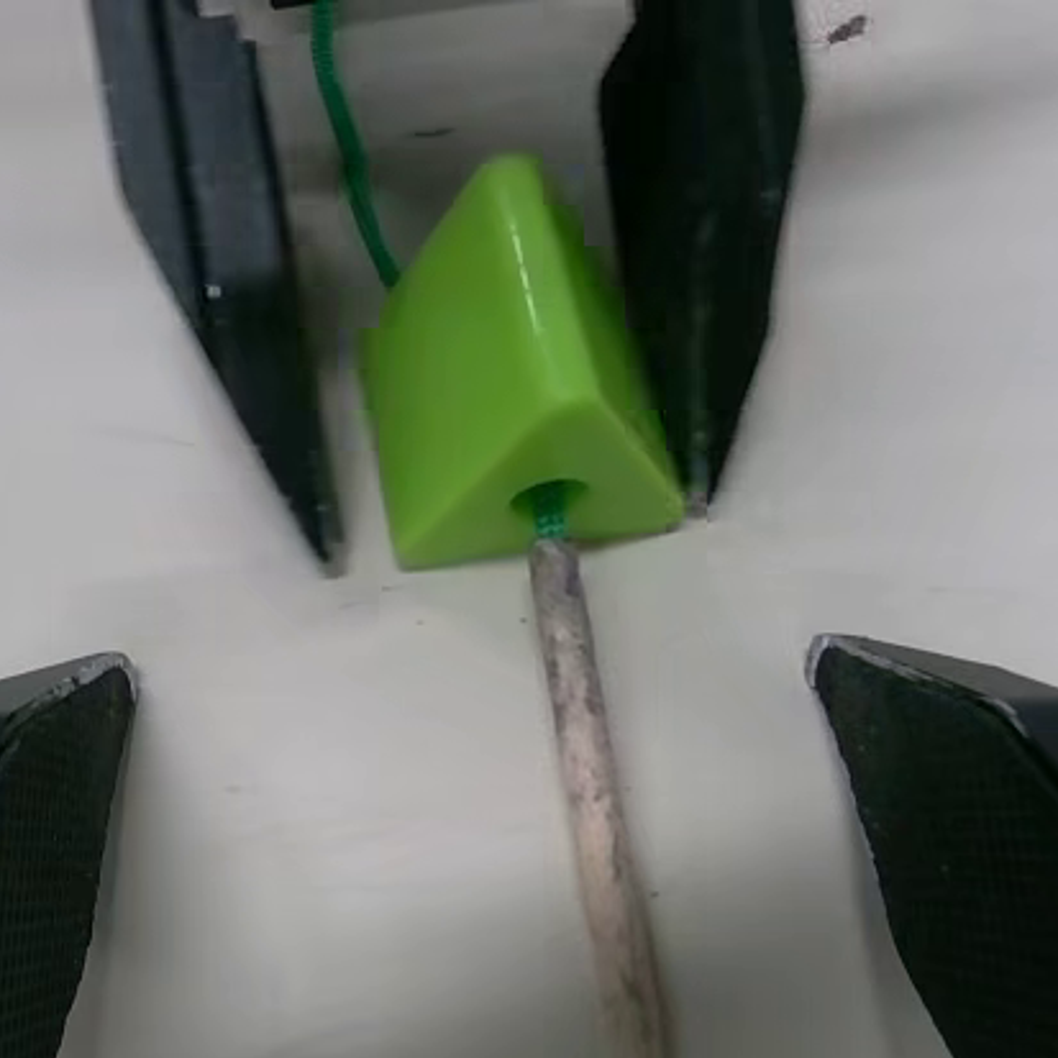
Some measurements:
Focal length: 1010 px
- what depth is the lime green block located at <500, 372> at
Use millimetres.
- Approximately 90 millimetres.
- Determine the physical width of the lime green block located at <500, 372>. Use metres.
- The lime green block located at <500, 372>: about 0.028 metres.
